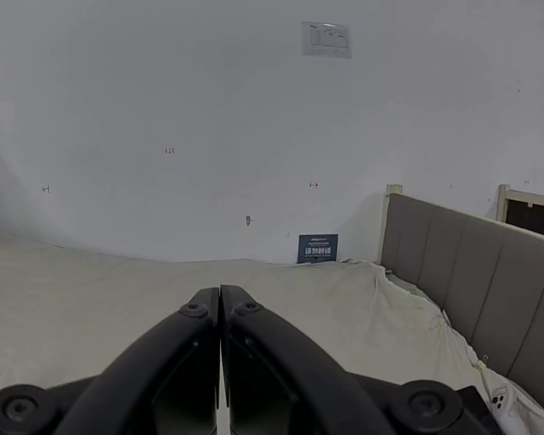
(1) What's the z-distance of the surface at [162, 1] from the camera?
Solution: 94.8cm
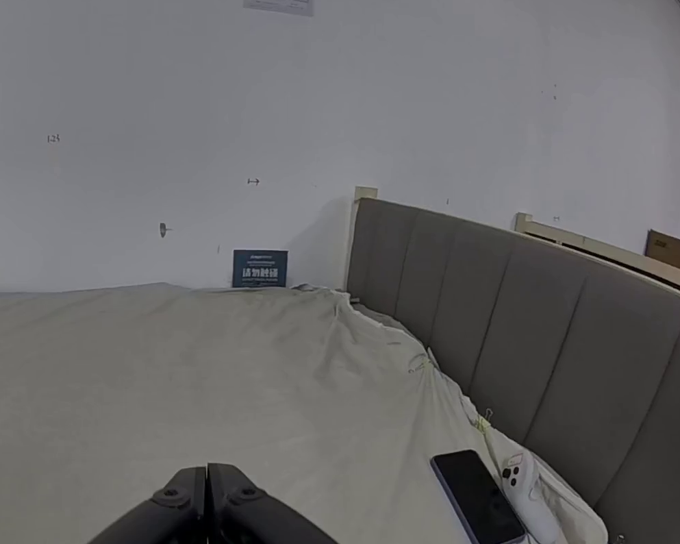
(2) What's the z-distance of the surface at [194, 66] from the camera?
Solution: 99.8cm
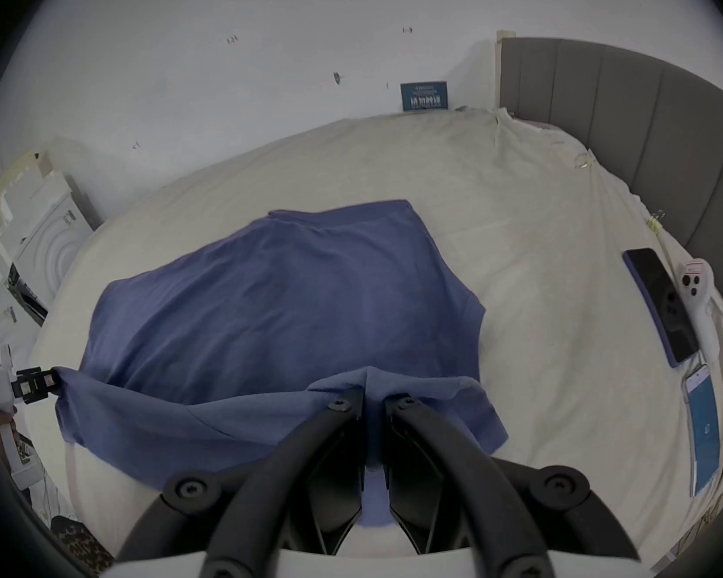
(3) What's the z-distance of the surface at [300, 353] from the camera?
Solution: 21.8cm
